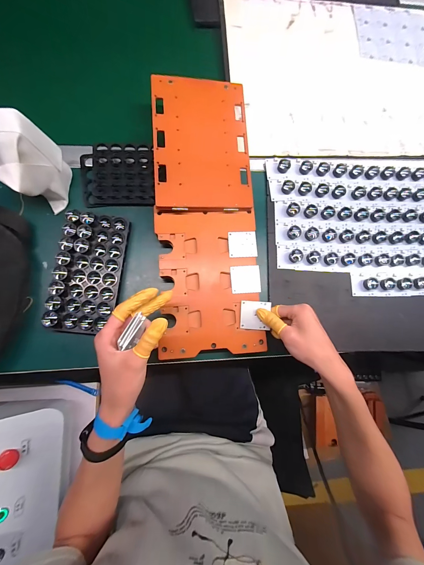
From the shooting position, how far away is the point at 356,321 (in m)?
0.442

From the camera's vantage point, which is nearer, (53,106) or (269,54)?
(269,54)

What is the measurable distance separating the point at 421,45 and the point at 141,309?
82.3cm

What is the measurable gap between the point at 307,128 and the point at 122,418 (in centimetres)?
59.0

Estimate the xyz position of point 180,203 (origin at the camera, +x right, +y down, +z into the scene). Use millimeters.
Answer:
(-51, -128, 392)

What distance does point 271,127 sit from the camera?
47.7 cm

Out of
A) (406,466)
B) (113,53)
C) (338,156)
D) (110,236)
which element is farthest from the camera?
(406,466)

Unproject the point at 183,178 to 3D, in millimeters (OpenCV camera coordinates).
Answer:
(-46, -170, 398)

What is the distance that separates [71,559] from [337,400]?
0.374m

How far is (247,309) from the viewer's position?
1.284 feet

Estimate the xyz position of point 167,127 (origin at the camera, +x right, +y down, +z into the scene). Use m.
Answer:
(-0.073, -0.256, 0.403)

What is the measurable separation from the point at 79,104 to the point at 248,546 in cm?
105.6

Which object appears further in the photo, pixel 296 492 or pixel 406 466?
pixel 406 466

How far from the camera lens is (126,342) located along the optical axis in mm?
291

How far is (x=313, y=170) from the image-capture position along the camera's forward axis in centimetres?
46.9

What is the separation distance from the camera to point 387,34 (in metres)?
0.537

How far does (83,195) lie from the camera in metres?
0.430

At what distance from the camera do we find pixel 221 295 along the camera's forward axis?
396 mm

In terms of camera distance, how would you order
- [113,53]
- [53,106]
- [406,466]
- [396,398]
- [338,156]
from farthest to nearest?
[396,398]
[406,466]
[53,106]
[113,53]
[338,156]

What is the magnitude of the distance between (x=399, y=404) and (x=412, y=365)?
0.251 metres

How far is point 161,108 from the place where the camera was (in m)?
0.404

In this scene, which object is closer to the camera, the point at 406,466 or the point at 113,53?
the point at 113,53

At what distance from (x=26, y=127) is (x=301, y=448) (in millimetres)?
1089
